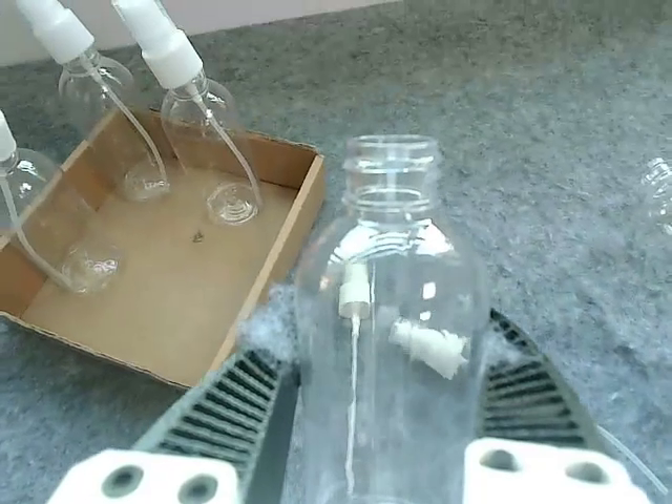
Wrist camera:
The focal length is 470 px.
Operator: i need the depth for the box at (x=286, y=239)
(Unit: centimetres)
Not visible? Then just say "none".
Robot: 25.6cm
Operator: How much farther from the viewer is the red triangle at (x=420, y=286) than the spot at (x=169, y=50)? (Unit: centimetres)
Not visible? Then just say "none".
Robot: none
